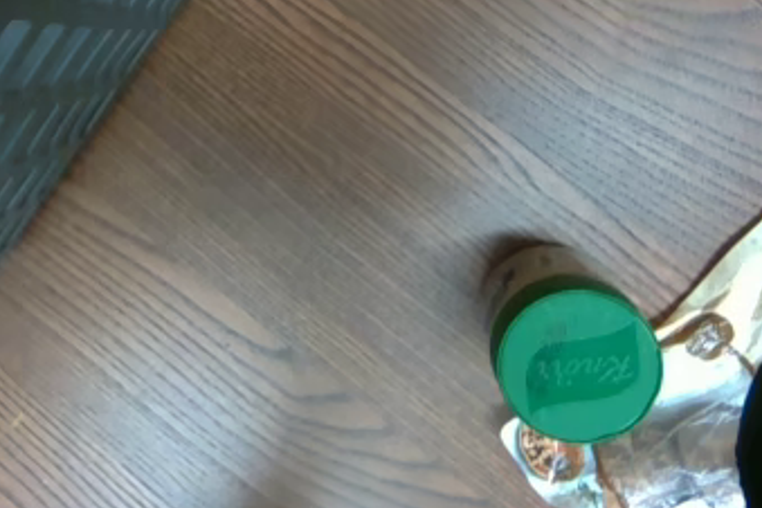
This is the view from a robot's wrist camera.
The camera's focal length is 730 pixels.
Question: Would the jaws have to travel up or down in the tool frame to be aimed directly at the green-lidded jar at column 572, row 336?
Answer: Down.

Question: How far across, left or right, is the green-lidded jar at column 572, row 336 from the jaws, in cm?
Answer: 10.7 cm to the right.

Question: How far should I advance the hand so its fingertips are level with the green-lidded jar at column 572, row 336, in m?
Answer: ~0.165 m.

